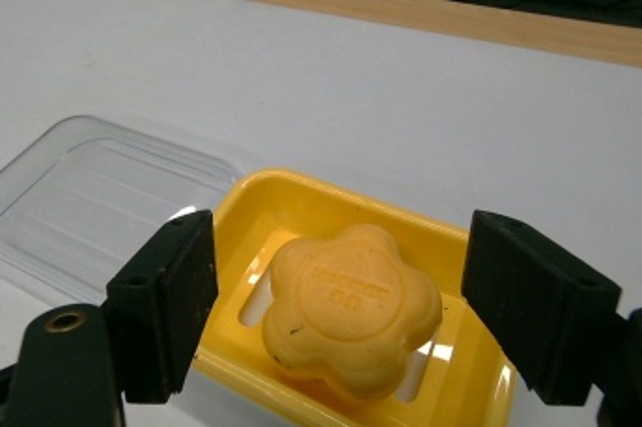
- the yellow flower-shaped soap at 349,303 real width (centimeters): 6.1
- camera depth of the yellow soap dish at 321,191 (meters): 0.179
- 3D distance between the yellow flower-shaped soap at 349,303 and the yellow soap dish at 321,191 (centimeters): 6.0
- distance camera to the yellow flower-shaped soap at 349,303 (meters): 0.137
